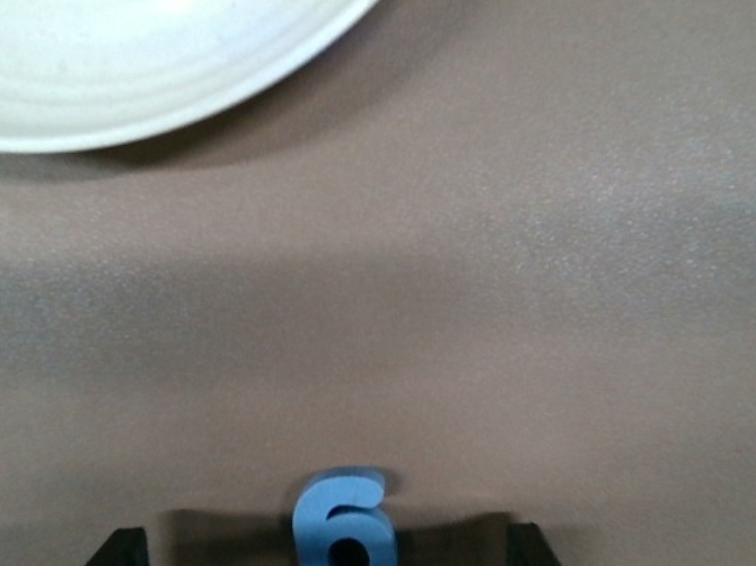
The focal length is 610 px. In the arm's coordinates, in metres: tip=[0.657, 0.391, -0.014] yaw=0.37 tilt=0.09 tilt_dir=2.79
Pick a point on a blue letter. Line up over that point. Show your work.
Blue letter: pixel (346, 546)
Spot straight below the gripper: (330, 533)
Error right in the picture ≈ 0.006 m
Error up in the picture ≈ 0.002 m
Picture right, in the arm's axes = (cos(yaw), sin(yaw)) = (cos(0.37), sin(0.37)) = (0.932, 0.362)
Picture up, in the arm's axes = (-sin(yaw), cos(yaw)) = (-0.362, 0.932)
Move = error right * picture right + error up * picture up = 0.006 * (0.932, 0.362) + 0.002 * (-0.362, 0.932) = (0.005, 0.004) m
New position = tip + move = (0.657, 0.391) + (0.005, 0.004) = (0.662, 0.395) m
Distance to move = sqrt(0.005^2 + 0.004^2) = 0.006 m
Lined up to begin with (within 0.02 m)? 0.006 < 0.02, so yes
